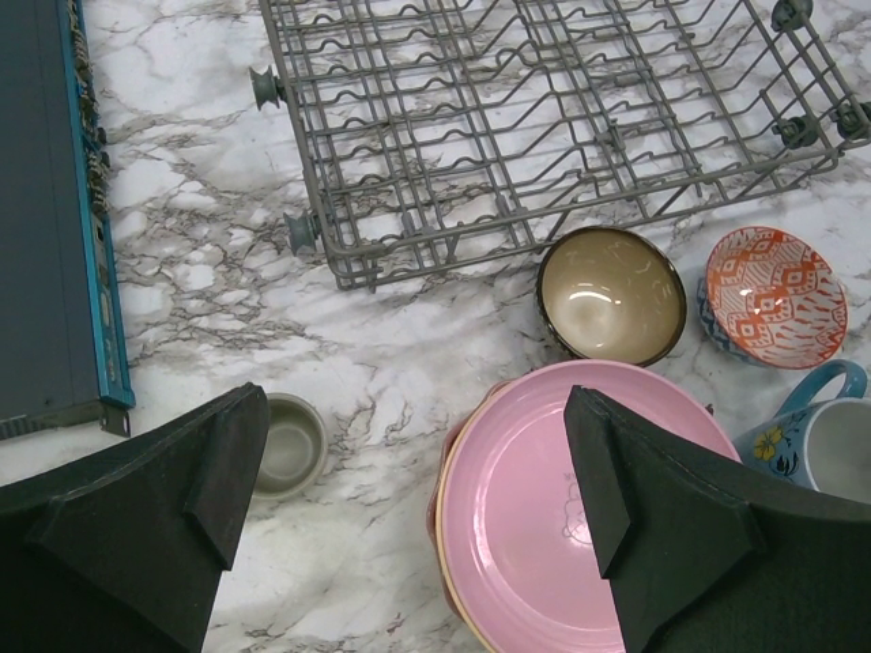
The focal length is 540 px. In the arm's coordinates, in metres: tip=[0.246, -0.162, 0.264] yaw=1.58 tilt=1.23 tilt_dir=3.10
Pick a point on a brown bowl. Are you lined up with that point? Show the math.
Brown bowl: at (609, 291)
Spot straight below the gripper: (386, 479)
Error right in the picture ≈ 0.175 m
Error up in the picture ≈ 0.146 m
Picture right, in the arm's axes = (cos(yaw), sin(yaw)) = (cos(1.58), sin(1.58)) = (-0.009, 1.000)
Picture up, in the arm's axes = (-sin(yaw), cos(yaw)) = (-1.000, -0.009)
Move = error right * picture right + error up * picture up = 0.175 * (-0.009, 1.000) + 0.146 * (-1.000, -0.009) = (-0.148, 0.174) m
Target = tip + move = (0.246, -0.162) + (-0.148, 0.174) = (0.098, 0.012) m
Length of the move = sqrt((-0.148)^2 + 0.174^2) = 0.228 m
Lined up (within 0.02 m)? 0.228 >= 0.02, so no
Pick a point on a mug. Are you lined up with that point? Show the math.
Mug: at (814, 445)
Spot straight below the gripper: (386, 479)
Error right in the picture ≈ 0.274 m
Error up in the picture ≈ 0.014 m
Picture right, in the arm's axes = (cos(yaw), sin(yaw)) = (cos(1.58), sin(1.58)) = (-0.009, 1.000)
Picture up, in the arm's axes = (-sin(yaw), cos(yaw)) = (-1.000, -0.009)
Move = error right * picture right + error up * picture up = 0.274 * (-0.009, 1.000) + 0.014 * (-1.000, -0.009) = (-0.016, 0.274) m
Target = tip + move = (0.246, -0.162) + (-0.016, 0.274) = (0.230, 0.112) m
Length of the move = sqrt((-0.016)^2 + 0.274^2) = 0.274 m
Lined up (within 0.02 m)? 0.274 >= 0.02, so no
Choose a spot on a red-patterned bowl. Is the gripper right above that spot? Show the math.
Red-patterned bowl: at (779, 302)
Spot straight below the gripper: (386, 479)
Error right in the picture ≈ 0.328 m
Error up in the picture ≈ 0.145 m
Picture right, in the arm's axes = (cos(yaw), sin(yaw)) = (cos(1.58), sin(1.58)) = (-0.009, 1.000)
Picture up, in the arm's axes = (-sin(yaw), cos(yaw)) = (-1.000, -0.009)
Move = error right * picture right + error up * picture up = 0.328 * (-0.009, 1.000) + 0.145 * (-1.000, -0.009) = (-0.148, 0.327) m
Target = tip + move = (0.246, -0.162) + (-0.148, 0.327) = (0.098, 0.165) m
Length of the move = sqrt((-0.148)^2 + 0.327^2) = 0.359 m
Lined up (within 0.02 m)? 0.359 >= 0.02, so no
